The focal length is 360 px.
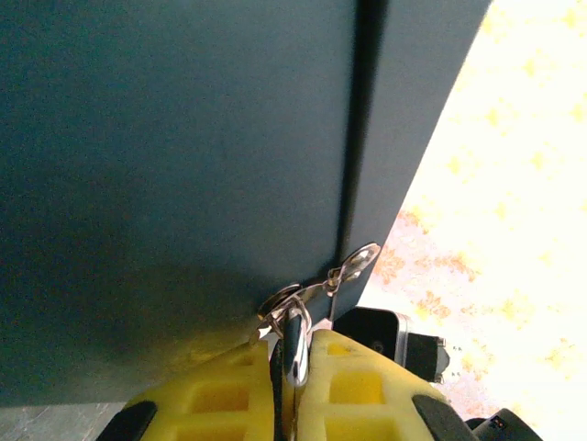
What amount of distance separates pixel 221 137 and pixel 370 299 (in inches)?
20.20

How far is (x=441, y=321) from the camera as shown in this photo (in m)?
0.520

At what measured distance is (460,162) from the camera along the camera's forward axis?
0.536m

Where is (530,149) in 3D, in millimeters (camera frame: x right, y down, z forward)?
(358, -107, 530)

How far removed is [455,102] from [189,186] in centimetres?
58.5

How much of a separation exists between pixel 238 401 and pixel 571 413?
63.2 centimetres

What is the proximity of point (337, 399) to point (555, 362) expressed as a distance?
59.0 cm

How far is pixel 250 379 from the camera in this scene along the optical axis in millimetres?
70

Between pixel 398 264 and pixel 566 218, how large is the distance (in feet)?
0.824

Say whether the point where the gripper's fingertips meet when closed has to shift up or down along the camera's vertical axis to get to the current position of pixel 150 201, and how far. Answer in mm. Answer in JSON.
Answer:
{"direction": "up", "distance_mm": 37}

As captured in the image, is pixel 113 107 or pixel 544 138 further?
pixel 544 138

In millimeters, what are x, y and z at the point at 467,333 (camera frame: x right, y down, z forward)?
(257, 161, 516)

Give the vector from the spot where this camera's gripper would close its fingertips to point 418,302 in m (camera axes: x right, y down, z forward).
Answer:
(0.188, 0.084, 0.431)

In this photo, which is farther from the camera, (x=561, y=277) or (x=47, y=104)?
(x=561, y=277)

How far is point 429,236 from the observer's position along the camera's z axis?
531 mm

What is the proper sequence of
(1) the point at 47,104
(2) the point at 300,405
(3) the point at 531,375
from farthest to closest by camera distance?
(3) the point at 531,375, (2) the point at 300,405, (1) the point at 47,104

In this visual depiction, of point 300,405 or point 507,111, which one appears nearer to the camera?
point 300,405

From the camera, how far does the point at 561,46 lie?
53.7 centimetres

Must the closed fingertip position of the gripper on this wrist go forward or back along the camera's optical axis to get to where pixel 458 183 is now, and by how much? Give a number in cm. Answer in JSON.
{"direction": "forward", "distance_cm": 44.0}

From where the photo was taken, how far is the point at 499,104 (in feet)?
1.765

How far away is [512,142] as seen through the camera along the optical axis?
20.96 inches

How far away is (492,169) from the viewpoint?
1.744 feet

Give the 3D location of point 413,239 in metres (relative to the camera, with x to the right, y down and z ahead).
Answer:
(0.183, 0.026, 0.532)

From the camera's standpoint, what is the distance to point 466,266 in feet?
1.718

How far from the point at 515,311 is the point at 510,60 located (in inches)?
14.76

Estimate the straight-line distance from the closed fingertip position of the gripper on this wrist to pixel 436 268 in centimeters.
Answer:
48.4

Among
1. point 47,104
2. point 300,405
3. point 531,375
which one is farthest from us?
point 531,375
